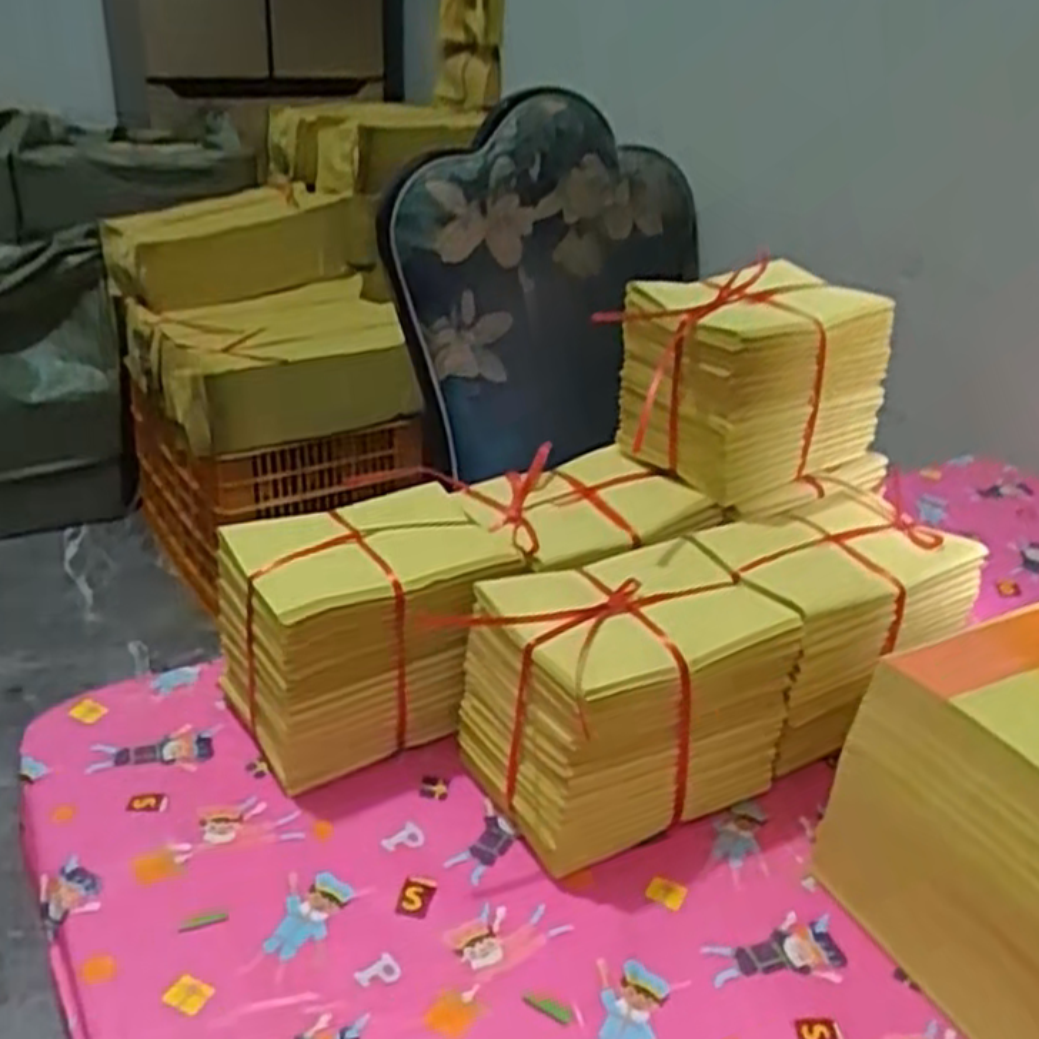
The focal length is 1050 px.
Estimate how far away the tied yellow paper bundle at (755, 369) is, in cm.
76.6
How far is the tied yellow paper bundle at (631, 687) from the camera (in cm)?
64.7
